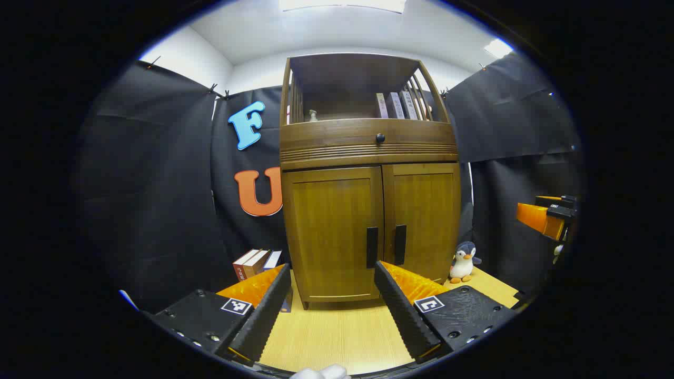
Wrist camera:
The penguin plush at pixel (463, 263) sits 48.1 centimetres from the camera.
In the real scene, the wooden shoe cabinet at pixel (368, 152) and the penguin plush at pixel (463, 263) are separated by 63.7 centimetres, point to point.
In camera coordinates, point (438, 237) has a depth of 42.7 centimetres.
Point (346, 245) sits 44.0 centimetres from the camera.
